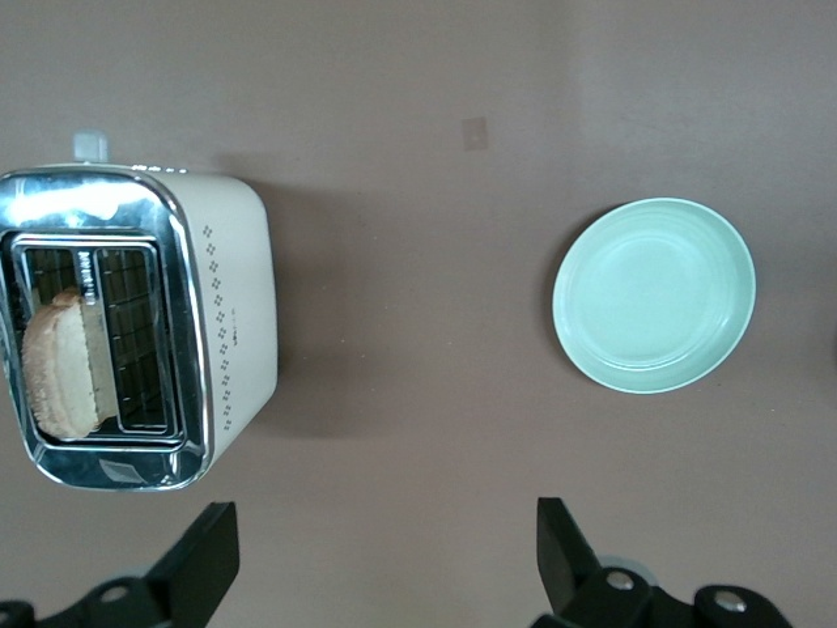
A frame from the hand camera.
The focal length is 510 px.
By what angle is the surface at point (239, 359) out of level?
Roughly 89 deg.
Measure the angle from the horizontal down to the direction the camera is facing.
Roughly 76 deg.
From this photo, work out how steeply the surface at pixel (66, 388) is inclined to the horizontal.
Roughly 87 deg.
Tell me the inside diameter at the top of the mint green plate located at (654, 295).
Roughly 19 cm.
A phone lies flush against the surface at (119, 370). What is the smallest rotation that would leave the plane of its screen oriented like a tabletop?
Roughly 53 deg.
